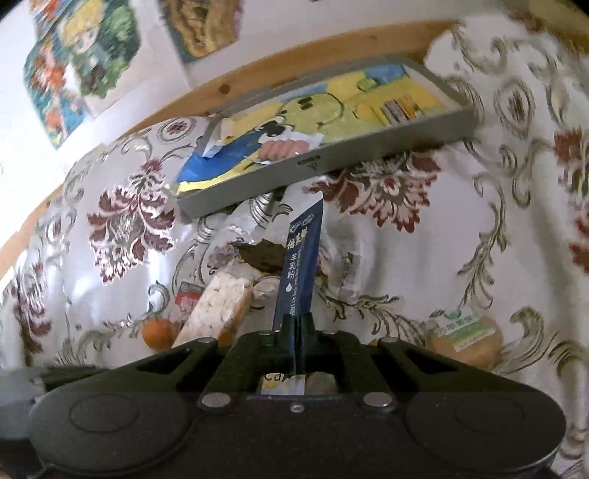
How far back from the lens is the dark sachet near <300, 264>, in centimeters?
16.2 centimeters
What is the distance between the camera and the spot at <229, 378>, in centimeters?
6.5 centimeters
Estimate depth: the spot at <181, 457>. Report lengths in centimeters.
3.6 centimeters
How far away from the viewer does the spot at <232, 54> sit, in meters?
0.437 meters
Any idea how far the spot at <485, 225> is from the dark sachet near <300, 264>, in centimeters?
17.2 centimeters
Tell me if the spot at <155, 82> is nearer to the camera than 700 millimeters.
yes
